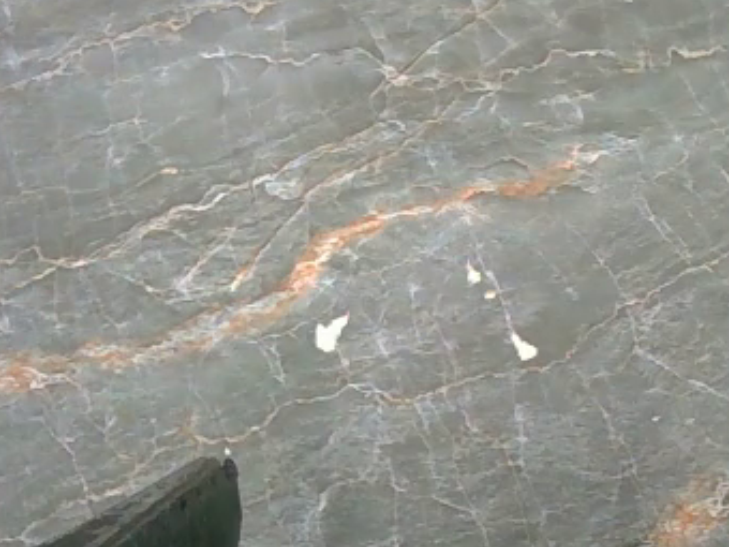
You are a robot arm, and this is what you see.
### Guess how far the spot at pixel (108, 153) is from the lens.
273 millimetres.

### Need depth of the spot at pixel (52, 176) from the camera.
271 millimetres.

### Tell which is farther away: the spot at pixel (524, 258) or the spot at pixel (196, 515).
The spot at pixel (524, 258).

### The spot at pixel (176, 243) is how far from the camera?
253 millimetres.

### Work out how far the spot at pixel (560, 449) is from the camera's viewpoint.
205 millimetres.

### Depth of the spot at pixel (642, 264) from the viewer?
228 millimetres.

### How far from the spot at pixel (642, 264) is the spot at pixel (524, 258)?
30 millimetres.

